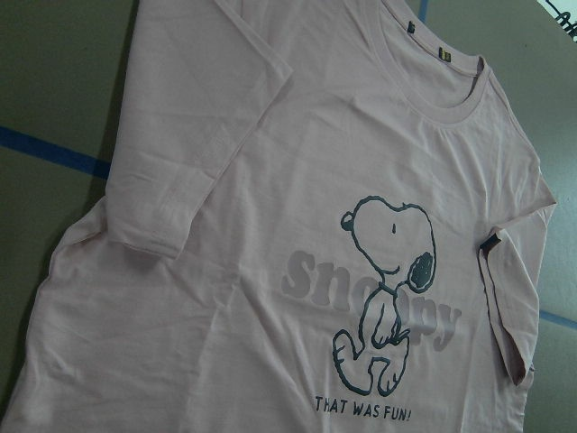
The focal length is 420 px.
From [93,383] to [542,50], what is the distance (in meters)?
0.628

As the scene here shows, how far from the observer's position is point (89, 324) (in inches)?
9.31

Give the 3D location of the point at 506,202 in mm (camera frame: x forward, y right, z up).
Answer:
(474, 246, 19)

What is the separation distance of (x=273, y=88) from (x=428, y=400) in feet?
1.006

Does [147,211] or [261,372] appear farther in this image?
[261,372]

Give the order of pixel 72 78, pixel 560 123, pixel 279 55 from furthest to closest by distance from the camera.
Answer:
pixel 560 123
pixel 279 55
pixel 72 78

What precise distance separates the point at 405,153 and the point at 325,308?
0.164 meters

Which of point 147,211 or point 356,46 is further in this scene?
point 356,46

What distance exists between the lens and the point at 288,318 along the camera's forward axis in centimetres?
30.9

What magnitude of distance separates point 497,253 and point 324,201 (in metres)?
0.227

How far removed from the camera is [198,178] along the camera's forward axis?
27.5cm

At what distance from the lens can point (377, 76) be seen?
0.376 metres

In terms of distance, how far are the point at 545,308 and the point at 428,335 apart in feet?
0.727

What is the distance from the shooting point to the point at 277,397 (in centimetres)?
29.8

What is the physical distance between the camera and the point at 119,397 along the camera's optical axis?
0.793ft

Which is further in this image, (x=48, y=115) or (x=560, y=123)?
(x=560, y=123)

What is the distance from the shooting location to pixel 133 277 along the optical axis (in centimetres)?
25.2

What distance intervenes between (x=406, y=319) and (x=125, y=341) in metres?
0.239

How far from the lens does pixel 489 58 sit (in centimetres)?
48.0

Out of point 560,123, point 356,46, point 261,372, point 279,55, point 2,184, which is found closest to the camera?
point 2,184

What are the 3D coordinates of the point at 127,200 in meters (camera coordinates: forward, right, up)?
(0.245, -0.094, 0.011)

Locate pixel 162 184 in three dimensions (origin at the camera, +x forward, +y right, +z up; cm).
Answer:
(25.8, -7.8, 2.1)

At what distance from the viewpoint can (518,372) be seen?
1.488ft
